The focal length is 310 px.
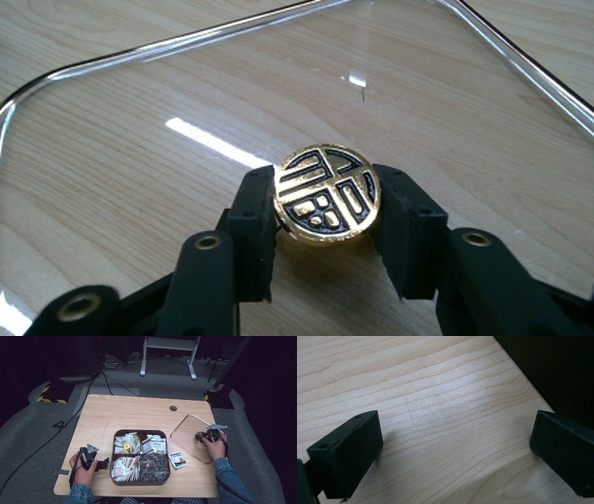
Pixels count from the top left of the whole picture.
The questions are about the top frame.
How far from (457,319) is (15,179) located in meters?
0.167

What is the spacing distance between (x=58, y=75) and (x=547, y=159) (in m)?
0.237

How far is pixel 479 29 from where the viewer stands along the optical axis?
0.170 meters

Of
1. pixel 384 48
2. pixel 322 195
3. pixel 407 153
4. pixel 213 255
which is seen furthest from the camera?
pixel 384 48

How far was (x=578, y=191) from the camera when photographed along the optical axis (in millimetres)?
120

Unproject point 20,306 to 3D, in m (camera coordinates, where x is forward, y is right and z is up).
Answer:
(0.103, -0.093, -0.047)

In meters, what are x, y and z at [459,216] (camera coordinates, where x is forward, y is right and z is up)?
(0.116, 0.062, -0.019)

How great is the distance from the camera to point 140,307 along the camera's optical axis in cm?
6.0

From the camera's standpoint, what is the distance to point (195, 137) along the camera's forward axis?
13.6cm

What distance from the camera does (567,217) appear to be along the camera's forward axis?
4.53 inches

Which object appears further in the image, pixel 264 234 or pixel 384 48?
pixel 384 48

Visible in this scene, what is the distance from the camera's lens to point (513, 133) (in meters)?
0.135

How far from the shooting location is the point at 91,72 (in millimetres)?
159

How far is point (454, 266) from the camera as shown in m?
0.062

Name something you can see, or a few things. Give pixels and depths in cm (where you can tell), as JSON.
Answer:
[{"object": "round gold knob", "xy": [326, 202], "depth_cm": 8.5}, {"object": "clear glass lid", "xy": [175, 140]}]

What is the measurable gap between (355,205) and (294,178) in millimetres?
19

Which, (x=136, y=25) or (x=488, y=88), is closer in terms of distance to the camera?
(x=488, y=88)

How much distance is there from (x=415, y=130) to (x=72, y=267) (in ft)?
0.481
